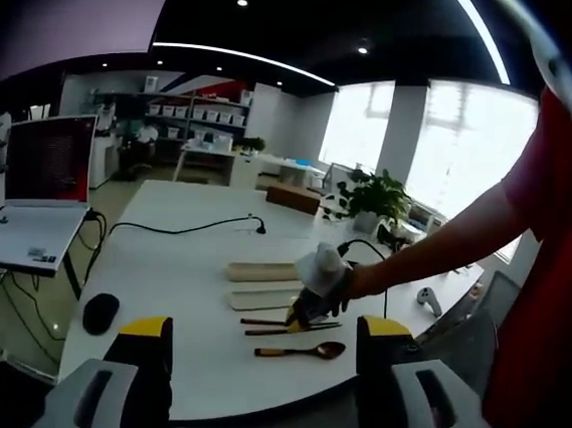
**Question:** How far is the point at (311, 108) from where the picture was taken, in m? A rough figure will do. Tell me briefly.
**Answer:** I'd estimate 5.3 m.

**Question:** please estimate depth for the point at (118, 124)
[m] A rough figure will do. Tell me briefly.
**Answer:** It's roughly 2.9 m from the lens.

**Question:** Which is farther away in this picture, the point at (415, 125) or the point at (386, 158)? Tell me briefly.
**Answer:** The point at (386, 158) is further.

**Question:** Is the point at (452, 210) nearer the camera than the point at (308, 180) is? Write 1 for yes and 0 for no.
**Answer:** 1

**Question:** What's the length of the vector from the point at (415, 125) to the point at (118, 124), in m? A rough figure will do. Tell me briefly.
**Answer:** Around 5.3 m, point to point.

